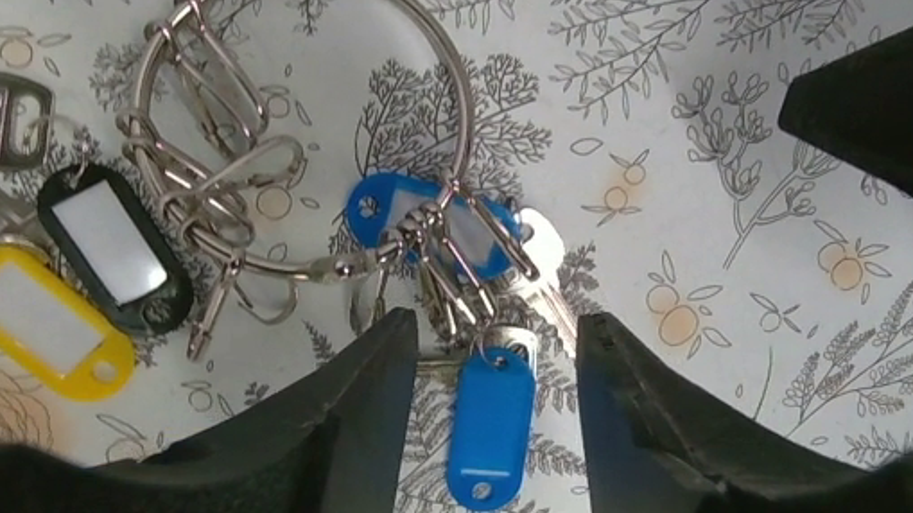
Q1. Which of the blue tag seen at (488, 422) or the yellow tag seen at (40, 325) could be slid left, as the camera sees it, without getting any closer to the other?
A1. the yellow tag

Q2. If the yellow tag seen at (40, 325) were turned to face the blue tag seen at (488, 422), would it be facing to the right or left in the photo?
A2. right

